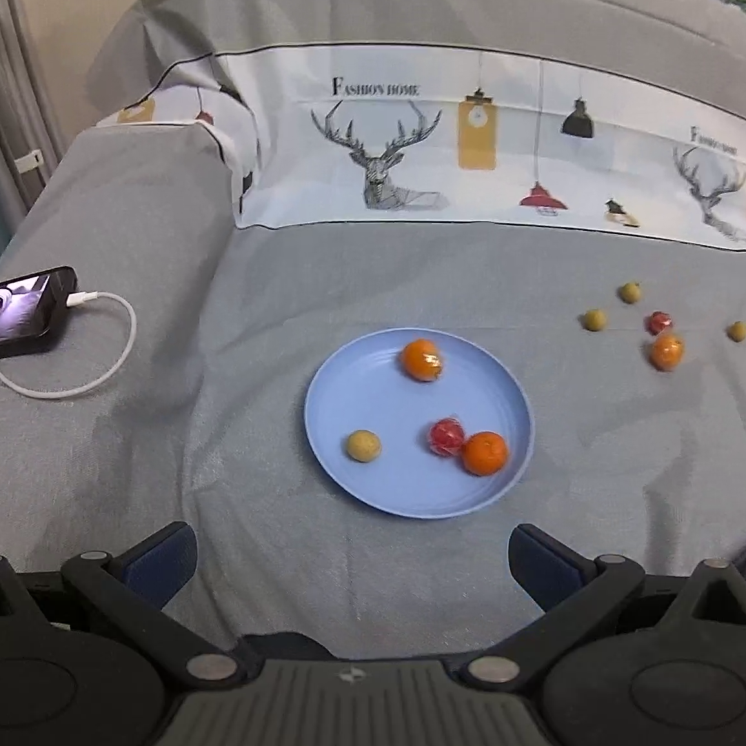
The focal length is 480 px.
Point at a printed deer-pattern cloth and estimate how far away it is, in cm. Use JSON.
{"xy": [499, 155], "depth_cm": 65.1}
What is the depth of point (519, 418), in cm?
41.7
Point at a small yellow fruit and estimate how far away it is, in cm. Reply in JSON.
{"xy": [363, 445], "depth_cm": 39.3}
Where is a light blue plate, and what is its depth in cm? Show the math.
Pixel: (370, 400)
Edge pixels: (302, 410), (534, 436)
Span in the image = √((534 − 302)² + (436 − 410)²) = 233 px
Real span ≈ 20.3 cm
Depth = focal length × real span ÷ span in the image = 480 × 20.3 ÷ 233 = 41.8 cm
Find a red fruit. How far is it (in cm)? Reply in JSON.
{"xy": [445, 435], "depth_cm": 39.6}
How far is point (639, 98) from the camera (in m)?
0.557
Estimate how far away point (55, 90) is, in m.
0.696
